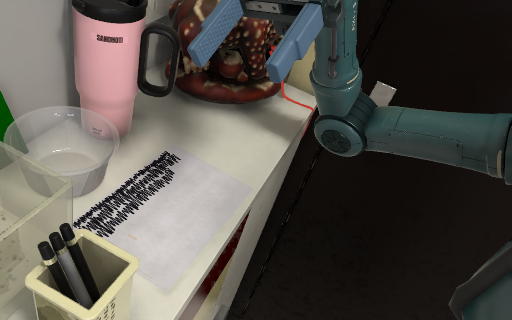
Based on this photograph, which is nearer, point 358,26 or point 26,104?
point 26,104

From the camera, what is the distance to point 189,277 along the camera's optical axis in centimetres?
48.1

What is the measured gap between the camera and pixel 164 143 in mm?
642

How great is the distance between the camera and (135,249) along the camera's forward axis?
1.607 feet

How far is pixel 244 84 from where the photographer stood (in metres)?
0.751

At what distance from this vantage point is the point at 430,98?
80.1 cm

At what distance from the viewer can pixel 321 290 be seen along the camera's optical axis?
1228mm

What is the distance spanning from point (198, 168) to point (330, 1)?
13.41 inches

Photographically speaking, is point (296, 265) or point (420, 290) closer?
point (420, 290)

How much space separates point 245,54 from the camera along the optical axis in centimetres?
70.5

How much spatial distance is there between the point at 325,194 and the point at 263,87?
0.376 meters

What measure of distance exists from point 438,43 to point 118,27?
557mm

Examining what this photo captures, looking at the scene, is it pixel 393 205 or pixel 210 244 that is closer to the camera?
pixel 210 244

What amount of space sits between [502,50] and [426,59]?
0.399ft

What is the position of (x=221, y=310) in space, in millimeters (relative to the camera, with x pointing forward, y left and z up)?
(1011, 85, -370)

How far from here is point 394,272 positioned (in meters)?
1.076

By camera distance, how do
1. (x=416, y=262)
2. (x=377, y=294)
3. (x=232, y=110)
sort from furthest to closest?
(x=377, y=294), (x=416, y=262), (x=232, y=110)

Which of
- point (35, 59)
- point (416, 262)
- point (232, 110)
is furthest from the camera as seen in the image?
point (416, 262)

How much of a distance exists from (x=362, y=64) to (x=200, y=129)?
35.9 centimetres

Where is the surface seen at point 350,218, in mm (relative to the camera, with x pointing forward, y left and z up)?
(1039, -238, -148)

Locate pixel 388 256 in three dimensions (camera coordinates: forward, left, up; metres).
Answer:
(1.055, -0.340, -0.247)

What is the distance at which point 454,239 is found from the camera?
950 mm

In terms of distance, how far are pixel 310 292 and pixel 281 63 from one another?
3.485 feet
